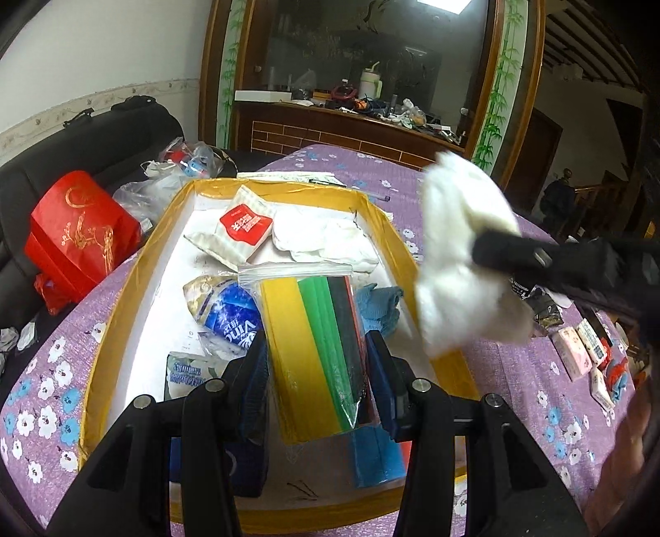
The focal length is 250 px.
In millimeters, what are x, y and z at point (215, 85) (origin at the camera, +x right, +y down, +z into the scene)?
(-606, -1105, 1135)

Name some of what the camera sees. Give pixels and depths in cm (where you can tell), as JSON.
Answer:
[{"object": "blue cloth", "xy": [380, 306], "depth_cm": 16.7}, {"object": "white cloth", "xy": [326, 240], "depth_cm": 25.6}, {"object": "red gift bag", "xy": [78, 244]}, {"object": "towel", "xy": [462, 264], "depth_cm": 9.9}, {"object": "yellow-rimmed box", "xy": [136, 264], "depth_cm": 15.5}, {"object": "red-label tissue pack", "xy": [243, 227], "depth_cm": 21.5}]

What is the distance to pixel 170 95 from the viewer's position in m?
1.073

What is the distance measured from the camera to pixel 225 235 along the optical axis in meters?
0.194

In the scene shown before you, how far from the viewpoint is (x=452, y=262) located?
0.101m

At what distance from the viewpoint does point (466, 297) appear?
0.098m

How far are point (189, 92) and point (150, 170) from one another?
2.894 feet

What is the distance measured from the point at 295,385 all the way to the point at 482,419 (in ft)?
0.238

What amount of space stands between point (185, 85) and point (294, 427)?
6.025ft

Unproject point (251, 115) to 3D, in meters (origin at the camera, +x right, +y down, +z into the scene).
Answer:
(-0.343, -0.819, 1.133)

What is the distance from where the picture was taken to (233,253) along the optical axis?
0.635 ft

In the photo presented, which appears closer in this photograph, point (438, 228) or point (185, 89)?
point (438, 228)

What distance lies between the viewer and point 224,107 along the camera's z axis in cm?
125.3

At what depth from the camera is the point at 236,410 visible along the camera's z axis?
2.74 inches

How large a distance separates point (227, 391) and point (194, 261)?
0.179 m

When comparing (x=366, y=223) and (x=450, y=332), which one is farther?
(x=366, y=223)

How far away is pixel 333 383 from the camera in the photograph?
0.100 metres

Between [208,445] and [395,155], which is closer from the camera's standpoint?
[208,445]
